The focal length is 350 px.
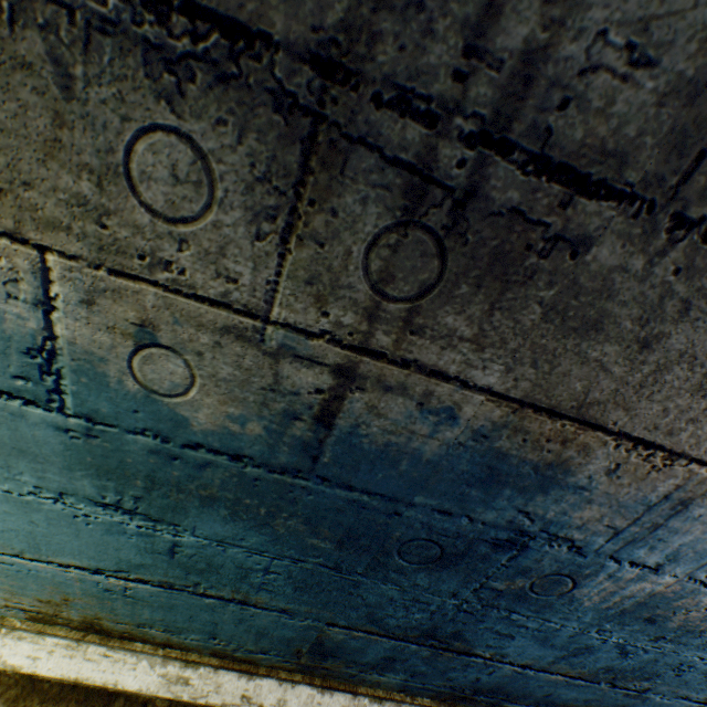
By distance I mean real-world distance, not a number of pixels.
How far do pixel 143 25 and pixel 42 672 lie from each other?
1874 mm

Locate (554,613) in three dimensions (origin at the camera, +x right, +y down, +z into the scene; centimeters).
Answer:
(57, 74, 101)

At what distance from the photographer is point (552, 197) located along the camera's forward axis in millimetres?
449

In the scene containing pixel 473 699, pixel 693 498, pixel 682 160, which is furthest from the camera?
pixel 473 699

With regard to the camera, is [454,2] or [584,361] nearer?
[454,2]

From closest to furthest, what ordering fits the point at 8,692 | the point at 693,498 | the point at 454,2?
the point at 454,2, the point at 693,498, the point at 8,692

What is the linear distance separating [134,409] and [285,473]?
32 cm

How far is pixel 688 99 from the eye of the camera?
15.4 inches

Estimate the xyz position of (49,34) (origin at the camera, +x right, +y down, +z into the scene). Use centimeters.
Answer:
(-34, -35, 39)

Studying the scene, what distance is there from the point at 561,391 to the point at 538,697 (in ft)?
4.90

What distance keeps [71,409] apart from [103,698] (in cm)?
128

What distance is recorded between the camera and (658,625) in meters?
1.01

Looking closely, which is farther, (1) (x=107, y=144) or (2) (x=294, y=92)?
(1) (x=107, y=144)

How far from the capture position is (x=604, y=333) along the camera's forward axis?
54cm

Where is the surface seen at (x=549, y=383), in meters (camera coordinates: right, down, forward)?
(0.33, 0.05, 0.60)

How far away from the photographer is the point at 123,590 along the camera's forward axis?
1.06 meters

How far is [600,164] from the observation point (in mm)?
427

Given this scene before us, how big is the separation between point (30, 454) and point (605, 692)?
1.98 m

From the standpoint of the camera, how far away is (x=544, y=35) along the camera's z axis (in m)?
0.37

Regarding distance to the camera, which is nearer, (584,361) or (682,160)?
(682,160)

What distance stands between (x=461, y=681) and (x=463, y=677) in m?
0.03

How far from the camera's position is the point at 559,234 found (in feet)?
1.55

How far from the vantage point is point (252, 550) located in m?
0.91
